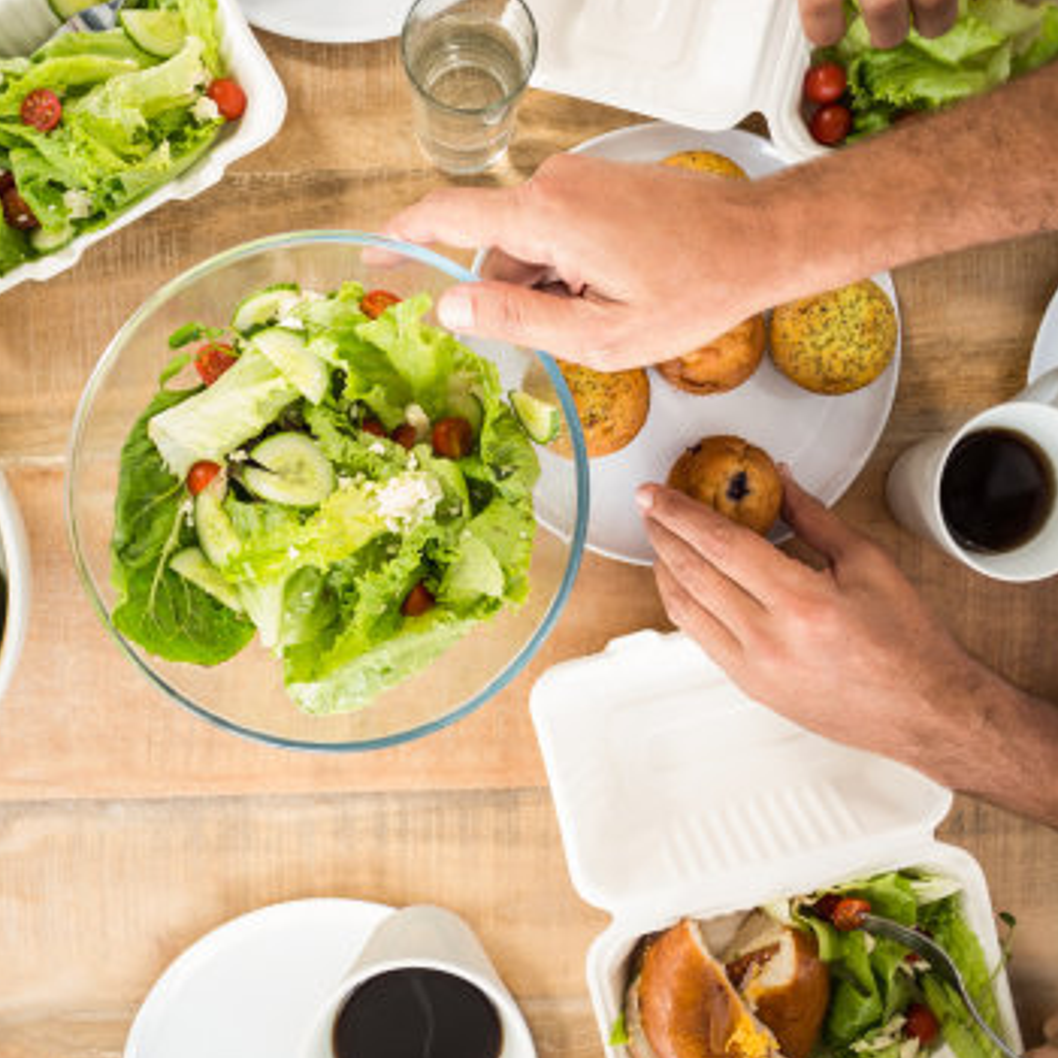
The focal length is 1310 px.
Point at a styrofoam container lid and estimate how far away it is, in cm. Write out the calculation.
Position in the image: (705, 784)
Endpoints: (539, 739), (932, 841)
Apparent size = sqrt((932 - 539)^2 + (841 - 739)^2) = 406 px
True size ≈ 20.6 cm
Depth = focal length * true size / apparent size = 1310 * 20.6 / 406 = 66.5 cm
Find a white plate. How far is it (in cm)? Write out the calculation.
Position in the image: (736, 412)
Endpoints: (651, 560), (736, 131)
Apparent size = sqrt((736 - 651)^2 + (560 - 131)^2) = 437 px
True size ≈ 22.5 cm
Depth = focal length * true size / apparent size = 1310 * 22.5 / 437 = 67.4 cm
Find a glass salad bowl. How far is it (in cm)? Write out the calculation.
Position in the image: (182, 521)
Endpoints: (128, 321), (509, 678)
Apparent size = sqrt((509 - 128)^2 + (678 - 321)^2) = 522 px
True size ≈ 25.4 cm
Depth = focal length * true size / apparent size = 1310 * 25.4 / 522 = 63.7 cm
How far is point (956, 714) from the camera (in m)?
0.615
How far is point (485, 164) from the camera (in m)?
0.677
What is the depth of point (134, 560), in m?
0.593
